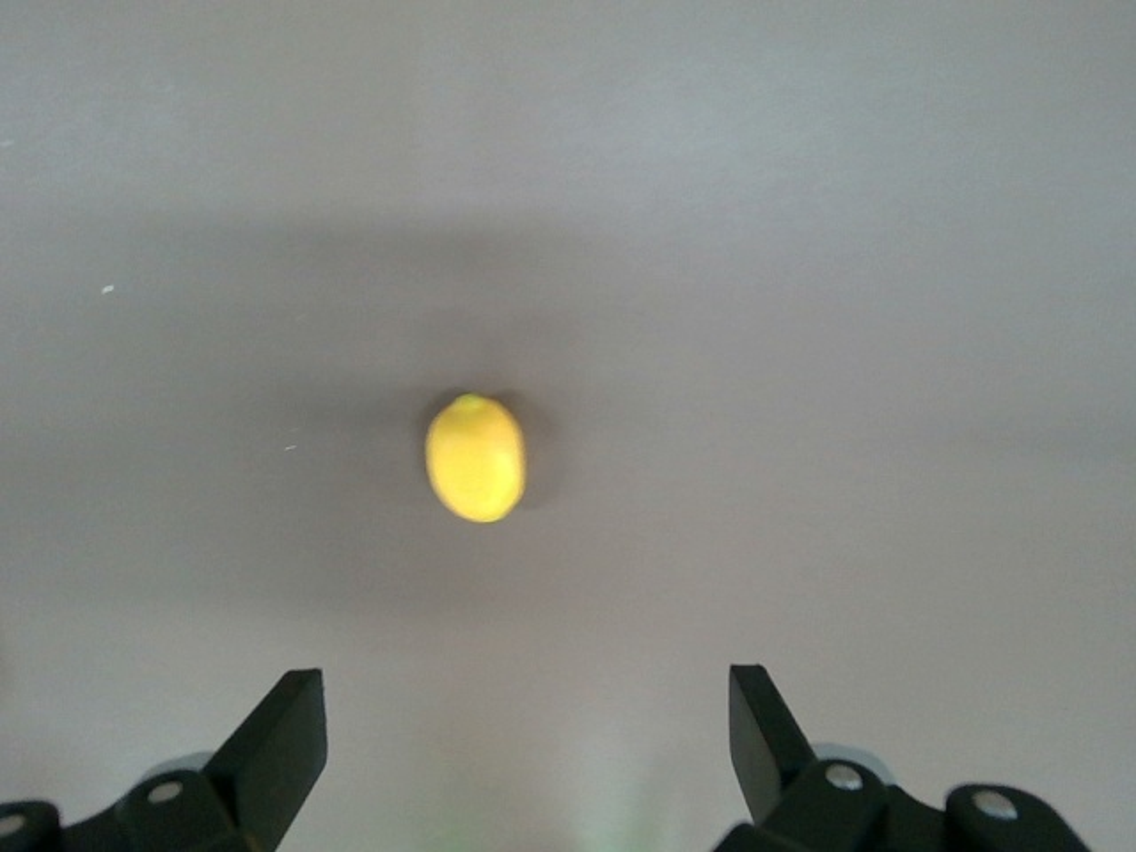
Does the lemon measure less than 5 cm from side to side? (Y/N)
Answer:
N
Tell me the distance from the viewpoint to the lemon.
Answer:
44.1 cm
